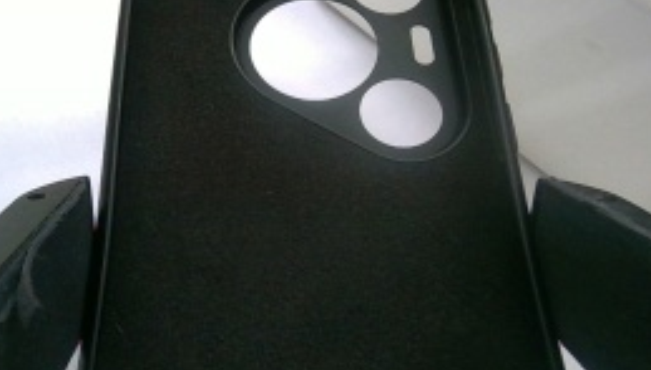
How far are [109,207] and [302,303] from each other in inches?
1.40

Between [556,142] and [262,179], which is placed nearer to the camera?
[262,179]

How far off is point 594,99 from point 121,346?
247 millimetres

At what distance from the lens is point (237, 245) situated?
0.289 ft

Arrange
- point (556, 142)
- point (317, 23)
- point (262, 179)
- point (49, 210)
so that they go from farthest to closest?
point (317, 23)
point (556, 142)
point (262, 179)
point (49, 210)

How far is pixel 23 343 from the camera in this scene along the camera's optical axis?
62 millimetres

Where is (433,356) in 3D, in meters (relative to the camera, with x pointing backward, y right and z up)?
(-0.083, 0.016, -0.026)

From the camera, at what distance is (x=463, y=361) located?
83mm

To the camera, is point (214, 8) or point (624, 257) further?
point (214, 8)

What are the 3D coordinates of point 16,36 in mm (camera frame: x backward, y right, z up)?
(-252, -151, 73)

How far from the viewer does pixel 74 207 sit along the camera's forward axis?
0.08 metres

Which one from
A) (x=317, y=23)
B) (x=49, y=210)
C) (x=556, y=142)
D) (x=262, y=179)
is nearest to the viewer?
(x=49, y=210)

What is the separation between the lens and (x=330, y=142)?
0.328ft

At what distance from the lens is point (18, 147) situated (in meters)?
0.20

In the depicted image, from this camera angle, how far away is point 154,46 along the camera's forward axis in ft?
0.34

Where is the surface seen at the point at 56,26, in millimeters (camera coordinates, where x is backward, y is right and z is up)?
(-267, -138, 82)

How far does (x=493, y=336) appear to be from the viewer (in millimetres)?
85

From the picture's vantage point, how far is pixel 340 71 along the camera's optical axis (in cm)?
31.3

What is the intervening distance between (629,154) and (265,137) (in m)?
0.22

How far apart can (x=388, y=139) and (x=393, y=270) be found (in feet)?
0.65

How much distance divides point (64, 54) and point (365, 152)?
21.2cm

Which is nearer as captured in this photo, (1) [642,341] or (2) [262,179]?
(1) [642,341]
